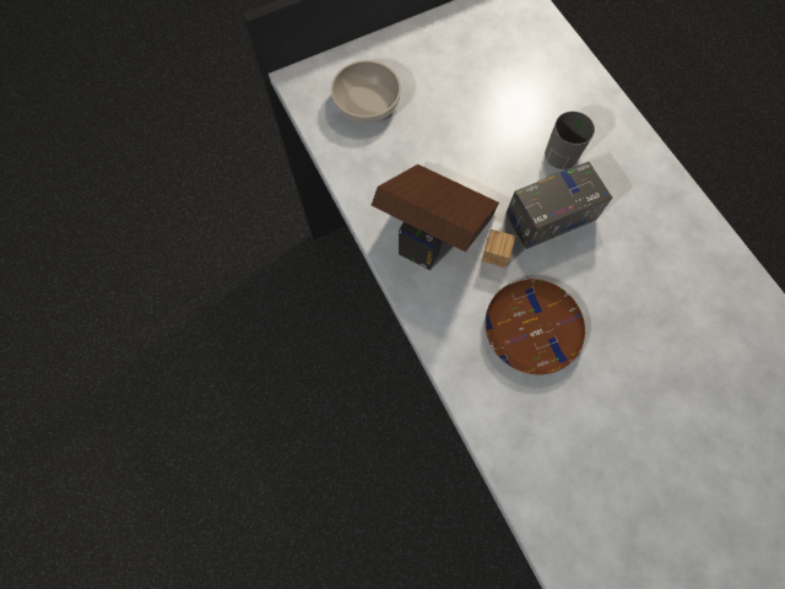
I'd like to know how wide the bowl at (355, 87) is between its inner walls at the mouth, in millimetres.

119 millimeters.

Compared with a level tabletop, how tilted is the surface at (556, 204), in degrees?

0°.

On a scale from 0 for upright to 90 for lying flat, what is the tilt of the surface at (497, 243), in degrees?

90°.

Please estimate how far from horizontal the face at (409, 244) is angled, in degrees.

90°.

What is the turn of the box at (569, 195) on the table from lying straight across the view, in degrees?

24°.

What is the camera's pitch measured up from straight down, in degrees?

20°.

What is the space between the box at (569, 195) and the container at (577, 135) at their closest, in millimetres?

33 millimeters.

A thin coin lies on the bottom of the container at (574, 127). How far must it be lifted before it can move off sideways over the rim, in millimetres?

77 millimeters.

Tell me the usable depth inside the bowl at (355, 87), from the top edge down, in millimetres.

36 millimeters.

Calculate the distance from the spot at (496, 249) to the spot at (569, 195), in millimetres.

145 millimeters.

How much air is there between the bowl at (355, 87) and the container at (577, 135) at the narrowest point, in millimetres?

276 millimeters.

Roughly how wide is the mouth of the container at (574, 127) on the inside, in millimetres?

64 millimeters.

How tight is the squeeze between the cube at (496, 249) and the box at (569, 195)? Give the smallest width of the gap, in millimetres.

21 millimeters.

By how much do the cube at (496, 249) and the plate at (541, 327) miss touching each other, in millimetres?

33 millimeters.

